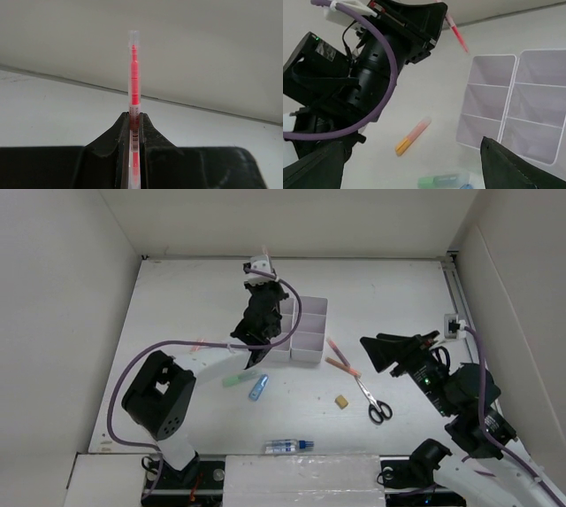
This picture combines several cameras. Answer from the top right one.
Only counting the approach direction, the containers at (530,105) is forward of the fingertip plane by 0.23 m.
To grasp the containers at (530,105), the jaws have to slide right.
